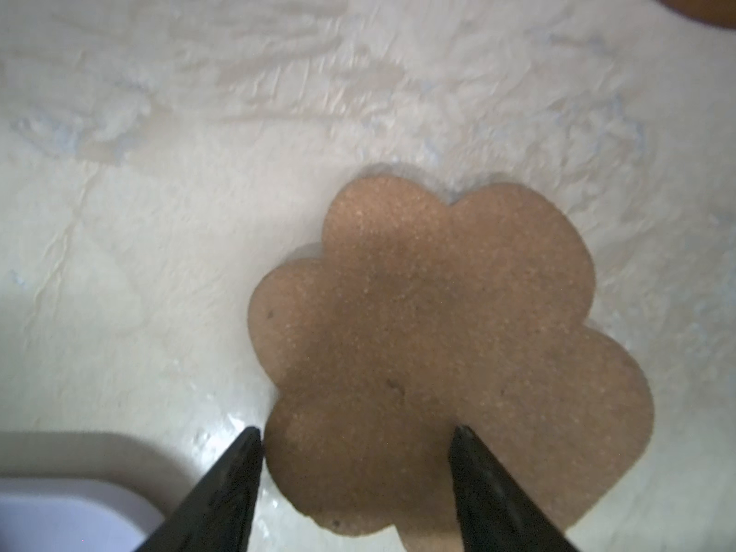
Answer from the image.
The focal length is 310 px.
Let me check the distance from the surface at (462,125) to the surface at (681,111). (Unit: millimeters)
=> The surface at (462,125) and the surface at (681,111) sit about 68 mm from each other.
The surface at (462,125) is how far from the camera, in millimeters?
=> The camera is separated from the surface at (462,125) by 99 mm.
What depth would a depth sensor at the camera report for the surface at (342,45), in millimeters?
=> The z-distance from the camera to the surface at (342,45) is 96 mm.
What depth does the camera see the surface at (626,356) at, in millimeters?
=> The camera sees the surface at (626,356) at a depth of 97 mm.
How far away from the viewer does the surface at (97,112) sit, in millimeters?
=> The range from the camera to the surface at (97,112) is 96 mm.
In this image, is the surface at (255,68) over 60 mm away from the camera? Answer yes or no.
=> yes
